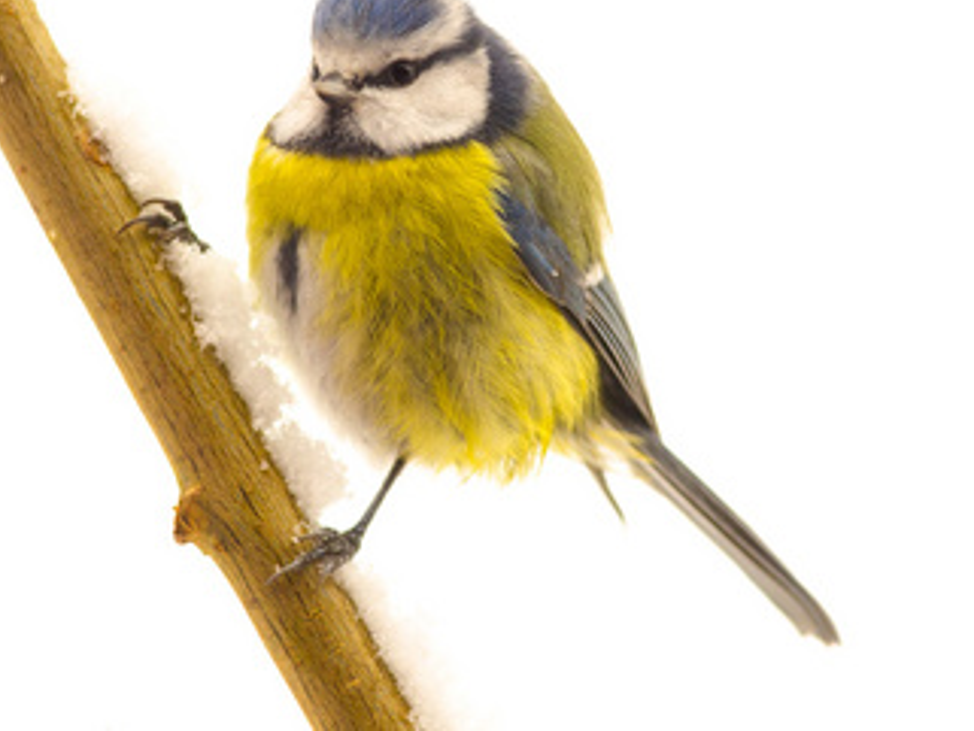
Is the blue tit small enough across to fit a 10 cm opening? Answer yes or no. yes
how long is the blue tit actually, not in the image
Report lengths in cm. 10.6
